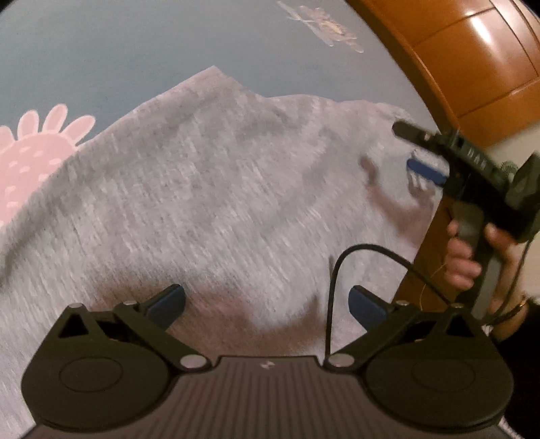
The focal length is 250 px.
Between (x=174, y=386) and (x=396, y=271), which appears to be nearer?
(x=174, y=386)

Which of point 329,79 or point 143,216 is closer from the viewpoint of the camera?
point 143,216

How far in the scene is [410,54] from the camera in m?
0.53

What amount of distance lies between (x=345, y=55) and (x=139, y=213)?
417mm

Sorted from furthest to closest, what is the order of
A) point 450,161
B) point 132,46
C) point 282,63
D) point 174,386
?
point 282,63, point 450,161, point 132,46, point 174,386

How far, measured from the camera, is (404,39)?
51.7 cm

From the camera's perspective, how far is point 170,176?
141mm

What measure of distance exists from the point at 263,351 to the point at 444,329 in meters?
0.12

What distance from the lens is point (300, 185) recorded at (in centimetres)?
19.5

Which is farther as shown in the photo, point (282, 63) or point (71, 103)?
point (282, 63)

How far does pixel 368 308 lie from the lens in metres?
0.10

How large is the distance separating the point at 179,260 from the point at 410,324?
0.12m

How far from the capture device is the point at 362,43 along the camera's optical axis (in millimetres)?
438

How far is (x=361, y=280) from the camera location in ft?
0.71

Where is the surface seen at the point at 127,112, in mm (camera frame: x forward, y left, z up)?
(135, 94, 76)

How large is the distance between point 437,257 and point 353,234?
592 mm

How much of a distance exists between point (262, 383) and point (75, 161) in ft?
0.47

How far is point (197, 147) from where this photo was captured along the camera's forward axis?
153mm

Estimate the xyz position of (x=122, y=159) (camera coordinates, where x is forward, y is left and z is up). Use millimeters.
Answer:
(124, 85, 40)

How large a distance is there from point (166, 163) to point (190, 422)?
5.37 inches

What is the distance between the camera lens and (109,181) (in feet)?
0.39

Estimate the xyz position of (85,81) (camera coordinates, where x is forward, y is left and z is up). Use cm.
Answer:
(12.0, 13.0, 10.4)

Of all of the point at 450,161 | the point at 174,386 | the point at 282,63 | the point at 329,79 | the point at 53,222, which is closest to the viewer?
the point at 174,386
